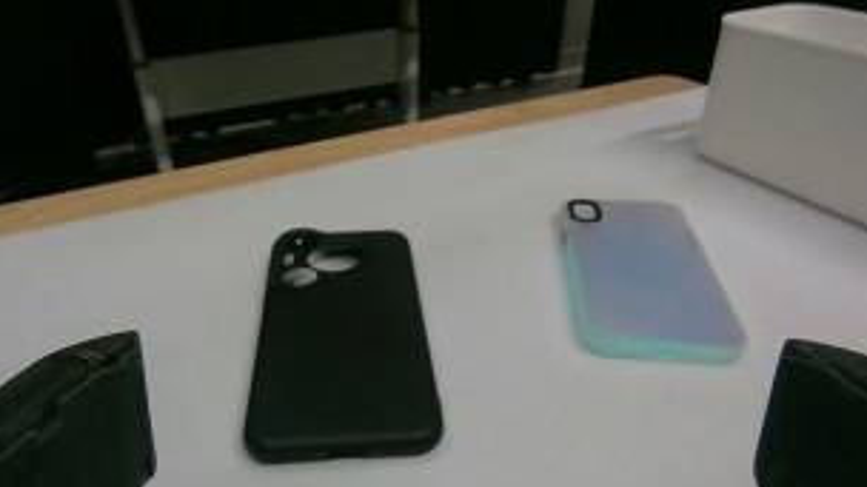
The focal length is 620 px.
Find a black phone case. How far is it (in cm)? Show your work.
Position in the image: (343, 394)
Opposite edges: (258, 347), (426, 347)
Size in the image = 426 - 258 = 168 px
Actual size ~ 7.5 cm
Distance from the camera = focal length * actual size / size in the image = 620 * 7.5 / 168 = 27.7 cm
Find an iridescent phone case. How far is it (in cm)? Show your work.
Position in the image: (654, 314)
Opposite edges: (568, 281), (717, 281)
Size in the image = 717 - 568 = 149 px
Actual size ~ 7.7 cm
Distance from the camera = focal length * actual size / size in the image = 620 * 7.7 / 149 = 32.0 cm
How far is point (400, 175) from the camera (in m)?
0.443
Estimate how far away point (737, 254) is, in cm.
35.8
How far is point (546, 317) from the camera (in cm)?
31.0
